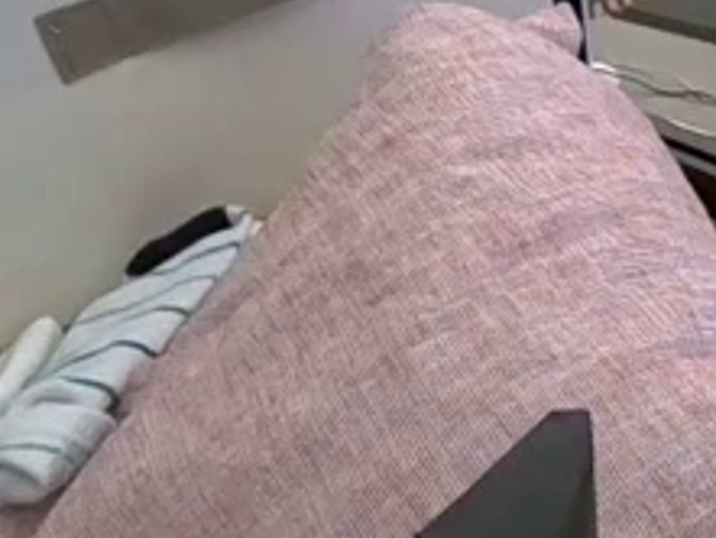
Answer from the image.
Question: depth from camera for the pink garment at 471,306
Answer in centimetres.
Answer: 22.5 centimetres.

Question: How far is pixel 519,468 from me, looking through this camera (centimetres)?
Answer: 8.7 centimetres.

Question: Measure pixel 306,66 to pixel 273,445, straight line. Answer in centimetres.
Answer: 24.0 centimetres.

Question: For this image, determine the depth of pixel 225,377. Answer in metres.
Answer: 0.268 metres.

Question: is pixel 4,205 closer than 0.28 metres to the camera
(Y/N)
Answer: N.

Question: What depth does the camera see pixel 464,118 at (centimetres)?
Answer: 26.3 centimetres.

